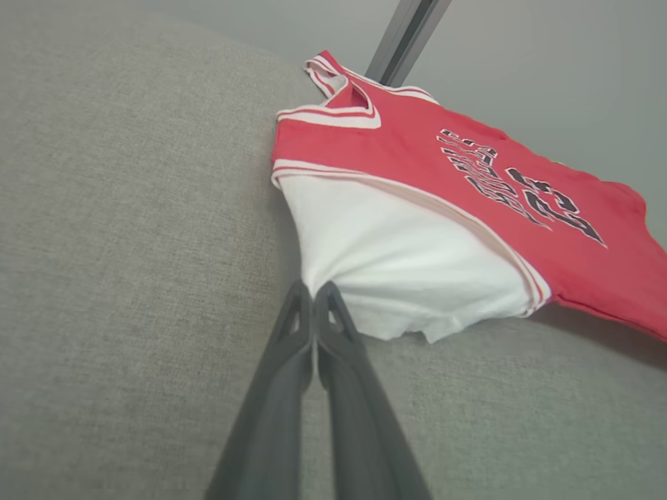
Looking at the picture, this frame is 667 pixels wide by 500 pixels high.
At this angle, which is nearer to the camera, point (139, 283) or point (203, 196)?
point (139, 283)

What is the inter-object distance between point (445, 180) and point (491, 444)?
0.16 m

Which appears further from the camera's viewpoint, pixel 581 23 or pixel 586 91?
pixel 586 91

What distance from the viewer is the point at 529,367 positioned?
0.19 metres

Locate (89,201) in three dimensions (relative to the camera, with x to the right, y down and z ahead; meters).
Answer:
(-0.109, -0.022, 0.147)

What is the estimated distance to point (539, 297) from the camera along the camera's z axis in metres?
0.17

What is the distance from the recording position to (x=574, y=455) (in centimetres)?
17.5

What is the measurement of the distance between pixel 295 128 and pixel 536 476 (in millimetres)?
232

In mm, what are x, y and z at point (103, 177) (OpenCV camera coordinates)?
(-109, -35, 157)

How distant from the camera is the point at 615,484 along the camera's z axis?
17.7 cm

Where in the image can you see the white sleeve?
[403,263]

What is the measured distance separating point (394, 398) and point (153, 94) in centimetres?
22.1

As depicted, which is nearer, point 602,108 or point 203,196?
point 203,196

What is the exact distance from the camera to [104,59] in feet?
0.70

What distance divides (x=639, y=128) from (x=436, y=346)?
0.79 m

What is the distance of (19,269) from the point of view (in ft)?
0.40

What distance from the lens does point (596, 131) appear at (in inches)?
26.76

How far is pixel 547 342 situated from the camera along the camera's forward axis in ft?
0.69
